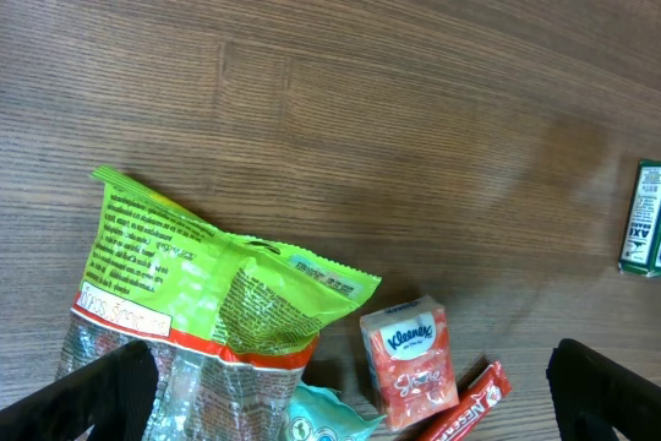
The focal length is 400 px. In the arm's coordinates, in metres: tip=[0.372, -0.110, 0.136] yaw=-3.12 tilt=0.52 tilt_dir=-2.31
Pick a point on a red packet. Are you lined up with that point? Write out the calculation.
Red packet: pixel (404, 330)
Where the gripper would land: (271, 270)
Gap right in the image ≈ 0.082 m
Gap up in the image ≈ -0.045 m
Image right, in the arm's axes = (cos(yaw), sin(yaw)) = (cos(-3.12), sin(-3.12)) = (-1.000, -0.022)
Image up, in the arm's axes = (-sin(yaw), cos(yaw)) = (0.022, -1.000)
Move = gap right * image right + gap up * image up = 0.082 * (-1.000, -0.022) + (-0.045) * (0.022, -1.000) = (-0.083, 0.043) m
New position = tip + move = (0.372, -0.110) + (-0.083, 0.043) = (0.289, -0.067) m
Length of the move = sqrt((-0.083)^2 + 0.043^2) = 0.093 m
Lined up (within 0.02 m)? 0.093 >= 0.02, so no
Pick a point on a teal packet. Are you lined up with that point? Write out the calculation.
Teal packet: pixel (322, 420)
Where the gripper would land: (271, 270)
Gap right in the image ≈ 0.031 m
Gap up in the image ≈ -0.095 m
Image right, in the arm's axes = (cos(yaw), sin(yaw)) = (cos(-3.12), sin(-3.12)) = (-1.000, -0.022)
Image up, in the arm's axes = (-sin(yaw), cos(yaw)) = (0.022, -1.000)
Move = gap right * image right + gap up * image up = 0.031 * (-1.000, -0.022) + (-0.095) * (0.022, -1.000) = (-0.033, 0.094) m
New position = tip + move = (0.372, -0.110) + (-0.033, 0.094) = (0.339, -0.016) m
Length of the move = sqrt((-0.033)^2 + 0.094^2) = 0.100 m
Lined up (within 0.02 m)? 0.100 >= 0.02, so no
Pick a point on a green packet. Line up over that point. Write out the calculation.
Green packet: pixel (229, 298)
Where the gripper would land: (271, 270)
Gap right in the image ≈ -0.021 m
Gap up in the image ≈ -0.011 m
Image right, in the arm's axes = (cos(yaw), sin(yaw)) = (cos(-3.12), sin(-3.12)) = (-1.000, -0.022)
Image up, in the arm's axes = (-sin(yaw), cos(yaw)) = (0.022, -1.000)
Move = gap right * image right + gap up * image up = -0.021 * (-1.000, -0.022) + (-0.011) * (0.022, -1.000) = (0.021, 0.011) m
New position = tip + move = (0.372, -0.110) + (0.021, 0.011) = (0.393, -0.099) m
Length of the move = sqrt(0.021^2 + 0.011^2) = 0.024 m
Already lined up (within 0.02 m)? 0.024 >= 0.02, so no
